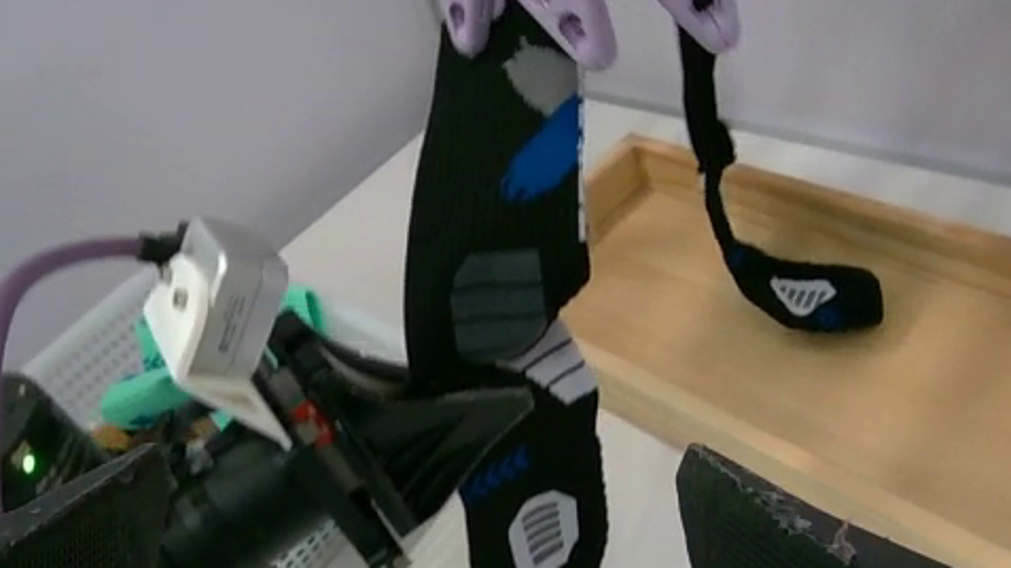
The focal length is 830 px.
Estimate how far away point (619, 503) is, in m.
0.559
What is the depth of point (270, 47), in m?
0.889
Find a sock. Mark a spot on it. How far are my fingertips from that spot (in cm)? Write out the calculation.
Where the fingertips would meet: at (420, 461), depth ~ 14.9 cm
Sock: at (499, 257), depth ~ 33.4 cm
Forward = object depth - fingertip depth = 33.4 - 14.9 = 18.5 cm
Right of the fingertips ~ 2.7 cm
Down from the fingertips ~ -5.7 cm
Straight-line distance = sqrt(forward**2 + right**2 + down**2) = sqrt(18.5**2 + 2.7**2 + (-5.7)**2) = 19.5 cm
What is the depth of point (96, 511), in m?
0.116
